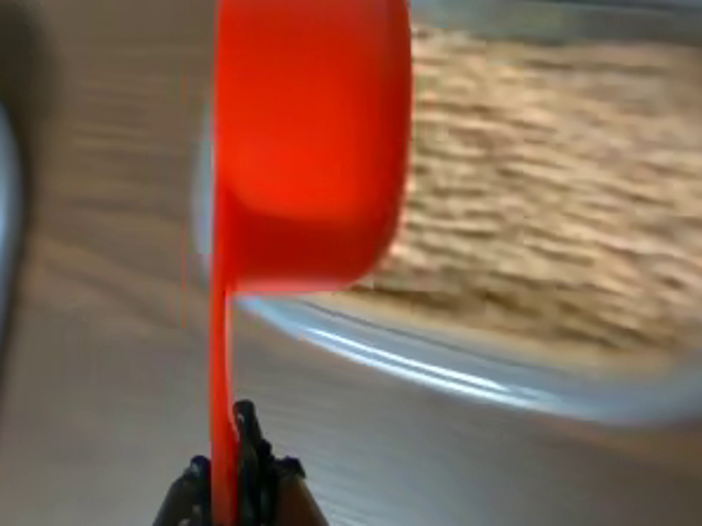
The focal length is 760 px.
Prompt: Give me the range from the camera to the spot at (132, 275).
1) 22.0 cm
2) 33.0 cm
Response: 2

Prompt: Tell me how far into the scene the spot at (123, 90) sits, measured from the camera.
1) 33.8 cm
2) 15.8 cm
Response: 1

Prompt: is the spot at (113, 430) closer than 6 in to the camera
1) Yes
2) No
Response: 2

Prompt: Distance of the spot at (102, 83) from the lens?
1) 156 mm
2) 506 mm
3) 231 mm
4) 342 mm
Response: 4

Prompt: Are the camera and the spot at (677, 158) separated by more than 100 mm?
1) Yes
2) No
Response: 1

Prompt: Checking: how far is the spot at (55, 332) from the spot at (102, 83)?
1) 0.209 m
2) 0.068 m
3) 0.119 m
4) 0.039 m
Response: 3

